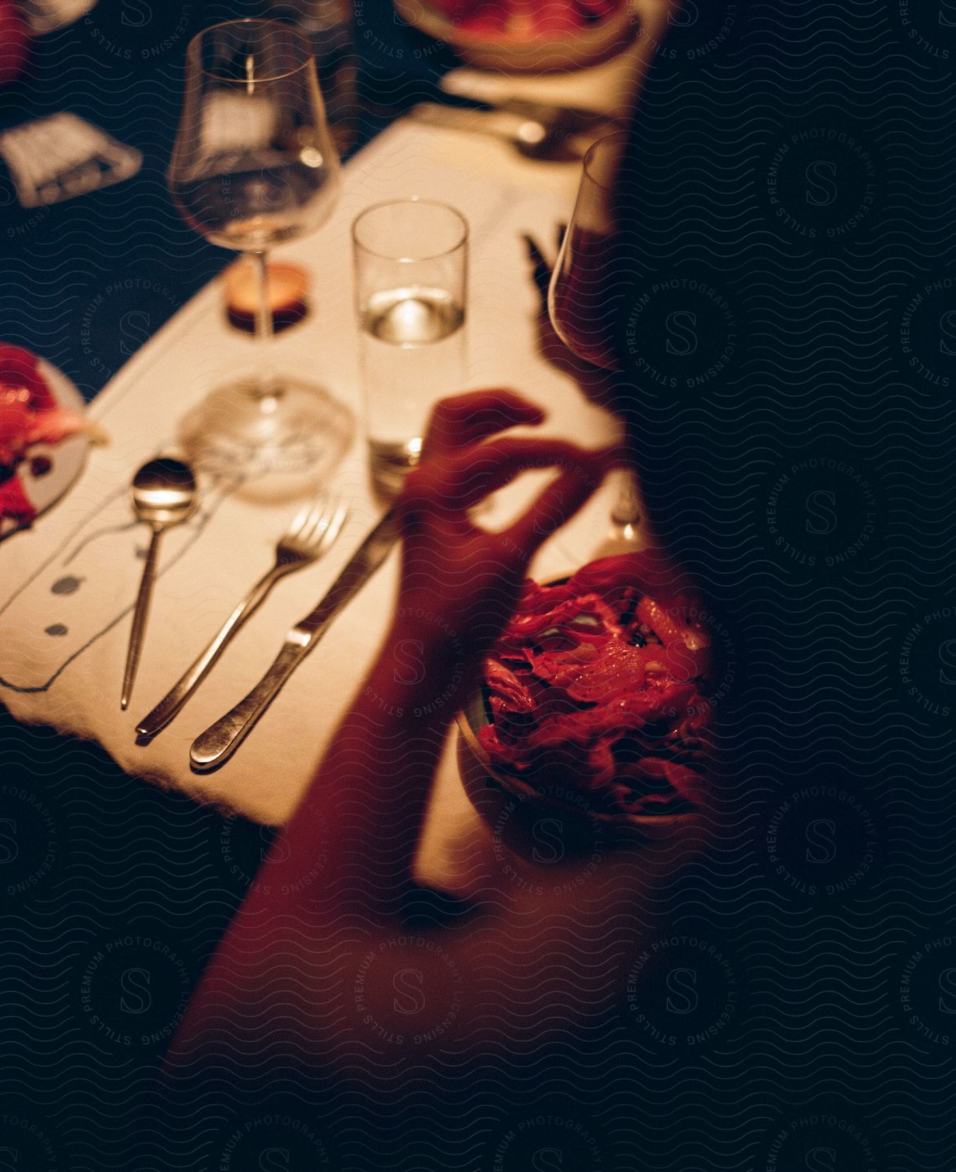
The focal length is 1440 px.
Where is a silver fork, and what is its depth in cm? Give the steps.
Location: (288, 559)
Opposite edges: (140, 735), (340, 501)
Apparent size = √((340 - 140)² + (735 - 501)²) = 308 px
Real size ≈ 13.5 cm
Depth = focal length · real size / apparent size = 1440 · 13.5 / 308 = 63.1 cm
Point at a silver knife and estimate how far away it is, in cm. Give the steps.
Location: (295, 650)
Opposite edges: (199, 769), (396, 516)
Apparent size = √((396 - 199)² + (769 - 516)²) = 321 px
Real size ≈ 13.4 cm
Depth = focal length · real size / apparent size = 1440 · 13.4 / 321 = 60.1 cm
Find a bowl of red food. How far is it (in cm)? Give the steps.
Location: (594, 706)
Opposite edges: (524, 837), (664, 562)
Apparent size = √((664 - 524)² + (837 - 562)²) = 309 px
Real size ≈ 12.1 cm
Depth = focal length · real size / apparent size = 1440 · 12.1 / 309 = 56.4 cm
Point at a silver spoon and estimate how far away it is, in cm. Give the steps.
Location: (159, 512)
Opposite edges: (122, 707), (171, 458)
Apparent size = √((171 - 122)² + (707 - 458)²) = 254 px
Real size ≈ 11.4 cm
Depth = focal length · real size / apparent size = 1440 · 11.4 / 254 = 64.6 cm
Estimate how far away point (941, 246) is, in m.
0.673
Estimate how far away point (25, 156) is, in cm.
82.0
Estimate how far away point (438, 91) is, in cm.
86.0
